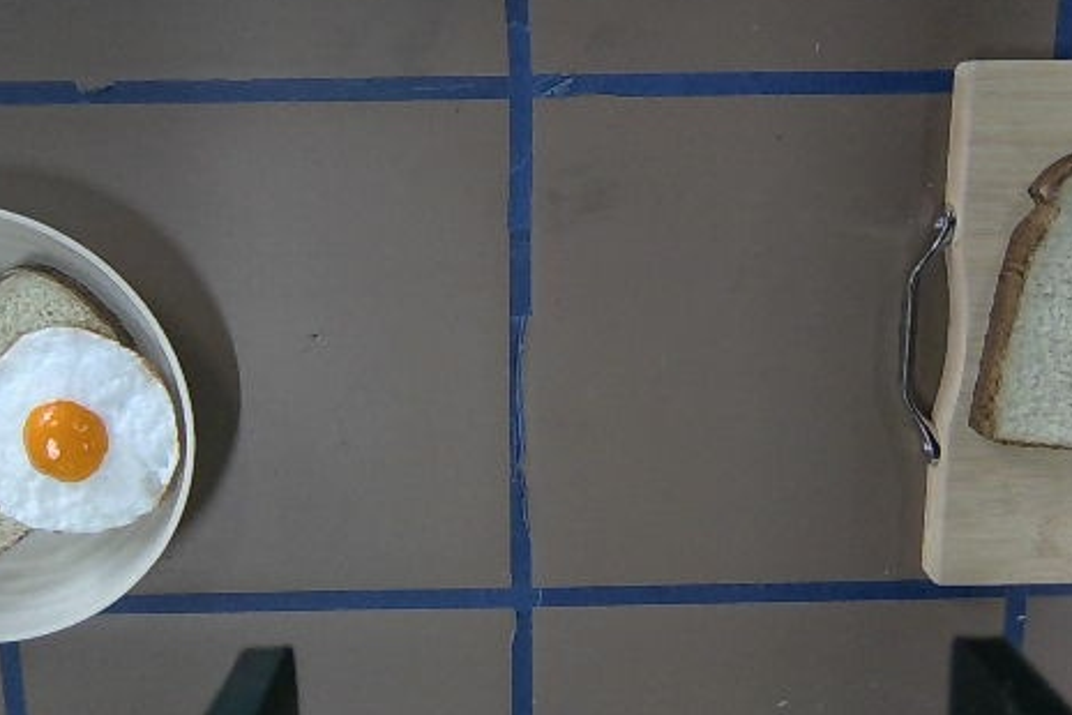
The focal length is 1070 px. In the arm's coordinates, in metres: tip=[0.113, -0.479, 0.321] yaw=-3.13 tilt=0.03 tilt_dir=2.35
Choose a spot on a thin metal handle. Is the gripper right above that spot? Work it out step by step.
Thin metal handle: at (944, 222)
Going straight down, the gripper lands at: (551, 313)
Error right in the image ≈ 0.173 m
Error up in the image ≈ 0.036 m
Image right, in the arm's axes = (cos(yaw), sin(yaw)) = (cos(-3.13), sin(-3.13)) = (-1.000, -0.012)
Image up, in the arm's axes = (-sin(yaw), cos(yaw)) = (0.012, -1.000)
Move = error right · image right + error up · image up = 0.173 · (-1.000, -0.012) + 0.036 · (0.012, -1.000) = (-0.173, -0.038) m
New position = tip + move = (0.113, -0.479) + (-0.173, -0.038) = (-0.060, -0.517) m
Length of the move = √((-0.173)² + (-0.038)²) = 0.177 m
Lined up (within 0.02 m)? 0.177 ≥ 0.02, so no
